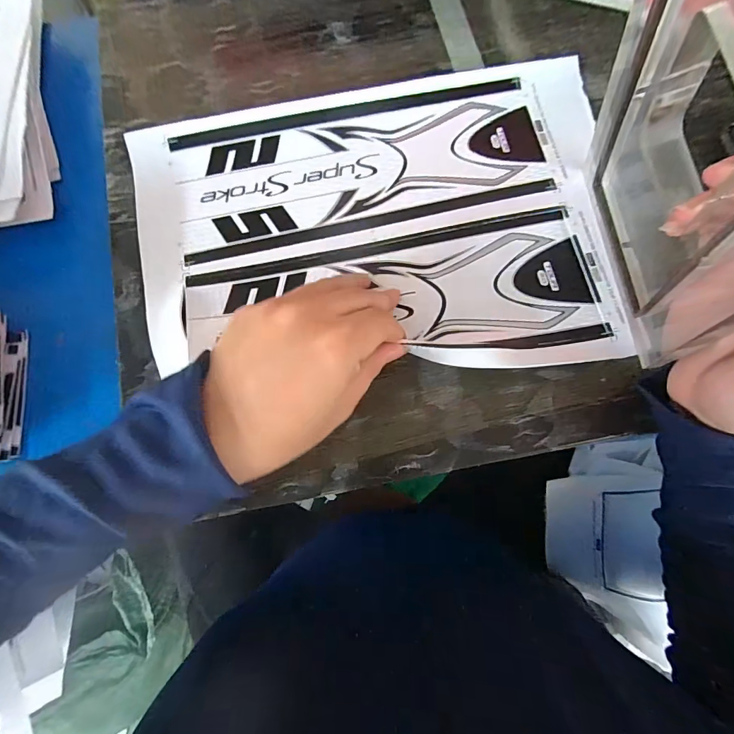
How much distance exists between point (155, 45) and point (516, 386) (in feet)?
1.304

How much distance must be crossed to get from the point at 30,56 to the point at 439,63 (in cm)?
33.6

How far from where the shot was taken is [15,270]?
0.287 m

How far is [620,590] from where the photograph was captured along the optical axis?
40.7cm

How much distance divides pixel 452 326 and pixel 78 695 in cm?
80.2

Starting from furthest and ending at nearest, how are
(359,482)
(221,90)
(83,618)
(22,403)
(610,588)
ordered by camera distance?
(83,618)
(610,588)
(221,90)
(22,403)
(359,482)

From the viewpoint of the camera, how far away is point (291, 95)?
1.056 ft

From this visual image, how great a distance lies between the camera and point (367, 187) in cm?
29.7

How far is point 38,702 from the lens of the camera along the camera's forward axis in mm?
509

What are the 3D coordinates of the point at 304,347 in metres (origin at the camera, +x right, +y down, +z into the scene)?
(-0.029, -0.008, 0.178)

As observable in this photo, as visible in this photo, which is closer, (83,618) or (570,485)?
(570,485)

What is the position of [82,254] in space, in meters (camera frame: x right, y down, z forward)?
(-0.235, -0.092, 0.323)

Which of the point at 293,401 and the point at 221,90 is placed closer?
the point at 293,401

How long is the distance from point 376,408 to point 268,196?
0.176 metres

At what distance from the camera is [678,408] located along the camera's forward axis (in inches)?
8.71

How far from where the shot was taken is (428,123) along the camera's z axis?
0.311 m

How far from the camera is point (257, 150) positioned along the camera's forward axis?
305 mm

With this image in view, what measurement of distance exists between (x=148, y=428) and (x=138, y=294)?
135 mm

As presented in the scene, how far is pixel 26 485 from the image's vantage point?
0.578 feet

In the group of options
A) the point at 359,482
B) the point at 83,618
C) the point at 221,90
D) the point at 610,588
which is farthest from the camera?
the point at 83,618

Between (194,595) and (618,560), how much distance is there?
492mm

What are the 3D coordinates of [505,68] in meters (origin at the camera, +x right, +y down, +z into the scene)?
(0.107, -0.233, 0.326)
